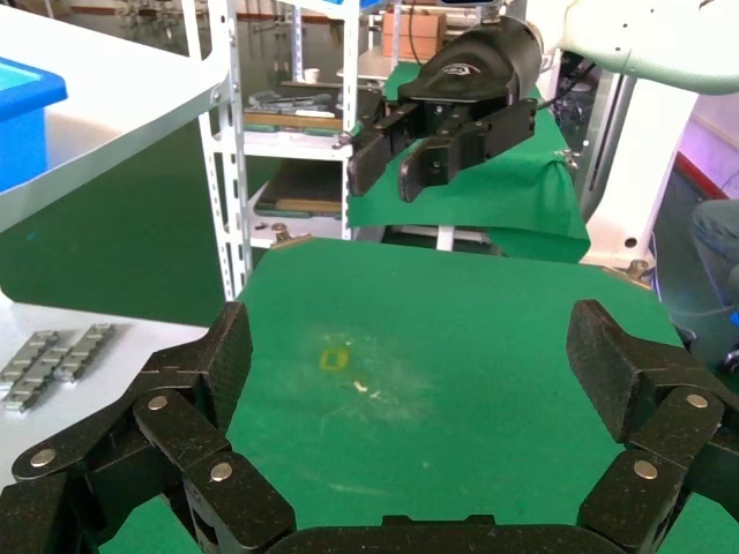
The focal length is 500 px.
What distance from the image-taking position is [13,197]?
1.014 ft

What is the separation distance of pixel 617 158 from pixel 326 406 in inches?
72.73

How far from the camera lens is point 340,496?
17.66 inches

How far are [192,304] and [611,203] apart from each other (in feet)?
5.804

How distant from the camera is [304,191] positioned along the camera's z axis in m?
2.132

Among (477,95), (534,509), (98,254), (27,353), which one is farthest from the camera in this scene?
(98,254)

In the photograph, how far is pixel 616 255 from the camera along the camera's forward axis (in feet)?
6.856

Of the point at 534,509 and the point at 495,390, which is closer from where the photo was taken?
the point at 534,509

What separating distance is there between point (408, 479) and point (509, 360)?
22.1 cm

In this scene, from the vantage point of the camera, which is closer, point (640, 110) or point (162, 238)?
point (640, 110)

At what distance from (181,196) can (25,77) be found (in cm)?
280.9

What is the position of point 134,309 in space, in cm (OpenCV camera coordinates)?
(-95.9, 13.5, 204.8)

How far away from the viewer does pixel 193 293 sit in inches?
85.28

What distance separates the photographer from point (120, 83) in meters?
0.537

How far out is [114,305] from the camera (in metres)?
2.072

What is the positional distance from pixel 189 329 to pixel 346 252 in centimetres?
29.0

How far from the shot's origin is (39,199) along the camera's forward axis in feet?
1.085

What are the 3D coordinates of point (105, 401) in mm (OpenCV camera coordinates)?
(-364, 172, 690)

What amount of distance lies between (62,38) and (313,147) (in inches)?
43.10

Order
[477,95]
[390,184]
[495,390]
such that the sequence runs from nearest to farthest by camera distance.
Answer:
[477,95] → [495,390] → [390,184]

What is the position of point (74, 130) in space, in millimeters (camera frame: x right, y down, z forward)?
(-275, -136, 468)

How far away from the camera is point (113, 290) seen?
2.164m

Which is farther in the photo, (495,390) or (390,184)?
(390,184)
